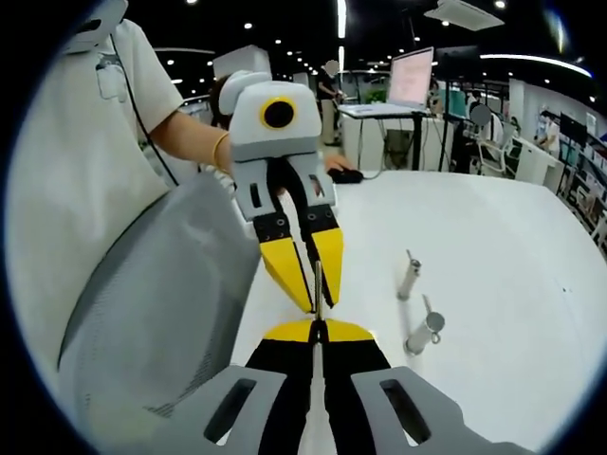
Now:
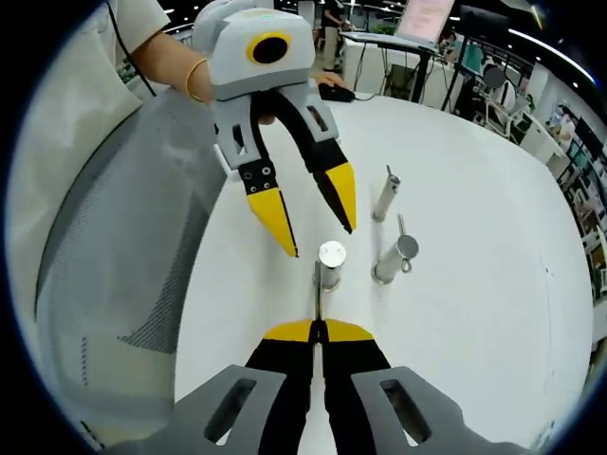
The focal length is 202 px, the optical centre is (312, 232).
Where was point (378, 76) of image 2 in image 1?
[379, 147]
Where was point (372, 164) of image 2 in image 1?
[392, 248]
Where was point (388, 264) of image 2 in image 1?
[418, 338]
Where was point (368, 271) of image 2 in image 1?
[400, 345]
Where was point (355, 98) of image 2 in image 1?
[363, 177]
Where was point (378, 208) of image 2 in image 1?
[403, 289]
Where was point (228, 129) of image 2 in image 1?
moved
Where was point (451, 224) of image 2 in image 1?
[469, 285]
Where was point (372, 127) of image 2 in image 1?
[384, 207]
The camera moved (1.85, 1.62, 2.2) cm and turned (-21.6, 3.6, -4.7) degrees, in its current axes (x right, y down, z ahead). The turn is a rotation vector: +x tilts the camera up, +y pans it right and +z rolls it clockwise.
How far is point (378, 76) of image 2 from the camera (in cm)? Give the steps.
Same point in image 1: (379, 147)
Lens distortion: too large to triangulate
Depth ~ 136.4 cm
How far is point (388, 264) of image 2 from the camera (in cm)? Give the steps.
Same point in image 1: (418, 338)
Lens distortion: too large to triangulate
Depth ~ 15.8 cm
